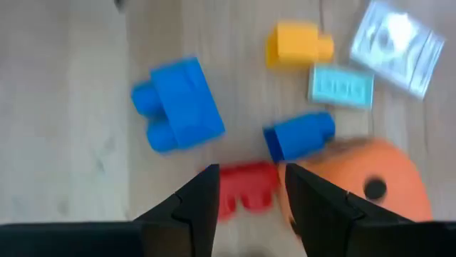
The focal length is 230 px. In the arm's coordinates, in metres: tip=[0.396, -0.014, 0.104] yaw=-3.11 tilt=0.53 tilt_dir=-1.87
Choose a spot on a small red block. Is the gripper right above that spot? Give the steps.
Small red block: pixel (246, 187)
Going straight down, the gripper lands at: (219, 168)
Gap right in the image ≈ 0.017 m
Gap up in the image ≈ -0.015 m
Image right, in the arm's axes = (cos(yaw), sin(yaw)) = (cos(-3.11), sin(-3.11)) = (-1.000, -0.032)
Image up, in the arm's axes = (-sin(yaw), cos(yaw)) = (0.032, -1.000)
Move = gap right × image right + gap up × image up = 0.017 × (-1.000, -0.032) + (-0.015) × (0.032, -1.000) = (-0.017, 0.014) m
Goal = tip + move = (0.396, -0.014) + (-0.017, 0.014) = (0.379, 0.000) m
Length of the move = √((-0.017)² + 0.014²) = 0.022 m
Lined up (within 0.02 m)? 0.022 ≥ 0.02, so no
